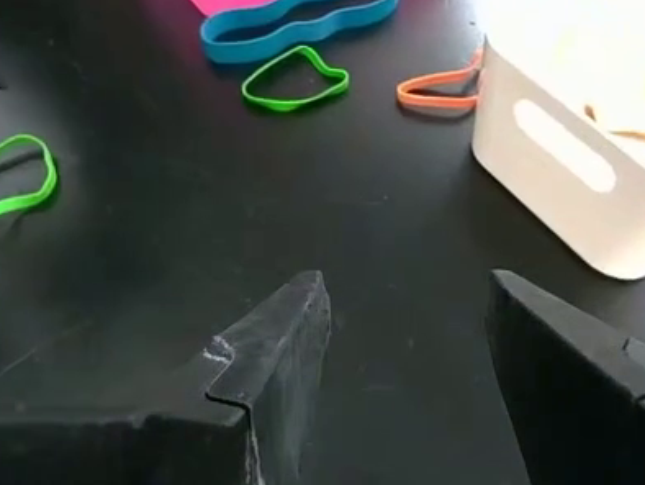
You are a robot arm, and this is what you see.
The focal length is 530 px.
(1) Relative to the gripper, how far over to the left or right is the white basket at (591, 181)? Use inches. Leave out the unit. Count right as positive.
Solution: +3.6
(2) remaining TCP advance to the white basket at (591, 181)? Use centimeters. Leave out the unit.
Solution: 13.2
